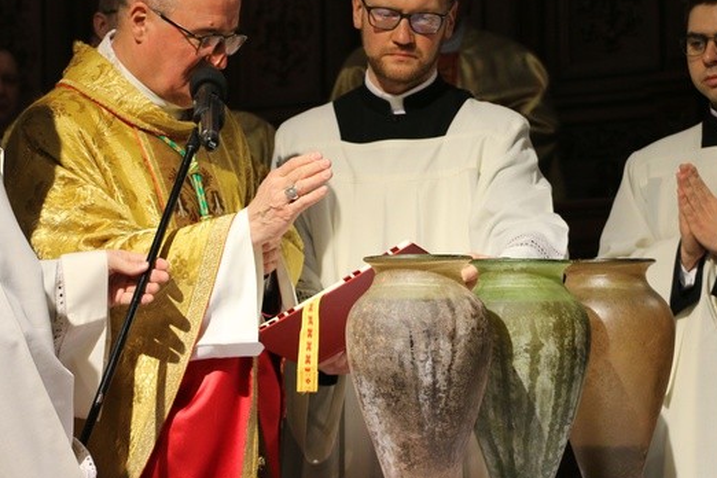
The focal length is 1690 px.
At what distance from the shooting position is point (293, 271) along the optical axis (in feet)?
15.0

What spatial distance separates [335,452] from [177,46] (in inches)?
52.5

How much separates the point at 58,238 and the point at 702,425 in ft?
7.27

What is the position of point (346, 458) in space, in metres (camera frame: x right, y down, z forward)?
(-0.03, 0.63, 4.90)

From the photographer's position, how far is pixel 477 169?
4.90 meters

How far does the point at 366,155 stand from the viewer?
5.05 meters

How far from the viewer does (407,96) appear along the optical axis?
5.05 m

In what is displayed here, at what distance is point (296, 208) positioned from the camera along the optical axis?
13.0ft

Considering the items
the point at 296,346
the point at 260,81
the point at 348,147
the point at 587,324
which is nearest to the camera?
the point at 587,324

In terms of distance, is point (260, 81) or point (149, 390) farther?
point (260, 81)

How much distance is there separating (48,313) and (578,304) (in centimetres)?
109

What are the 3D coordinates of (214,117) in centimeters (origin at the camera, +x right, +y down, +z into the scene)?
(-32, -27, 376)

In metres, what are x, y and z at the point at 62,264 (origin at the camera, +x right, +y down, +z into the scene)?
(-0.64, 0.06, 3.66)

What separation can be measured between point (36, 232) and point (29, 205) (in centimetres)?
10

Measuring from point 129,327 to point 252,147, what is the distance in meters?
3.04

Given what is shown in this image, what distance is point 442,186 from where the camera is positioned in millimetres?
4915

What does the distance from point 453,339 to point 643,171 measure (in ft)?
8.40

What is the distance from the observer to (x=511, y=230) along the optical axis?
465 cm

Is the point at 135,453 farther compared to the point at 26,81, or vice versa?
the point at 26,81

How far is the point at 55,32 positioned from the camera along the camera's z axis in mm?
8442

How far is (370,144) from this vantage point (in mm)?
5056

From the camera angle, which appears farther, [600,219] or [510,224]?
[600,219]

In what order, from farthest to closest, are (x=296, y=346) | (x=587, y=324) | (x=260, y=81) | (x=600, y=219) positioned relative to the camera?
(x=260, y=81) > (x=600, y=219) > (x=296, y=346) > (x=587, y=324)
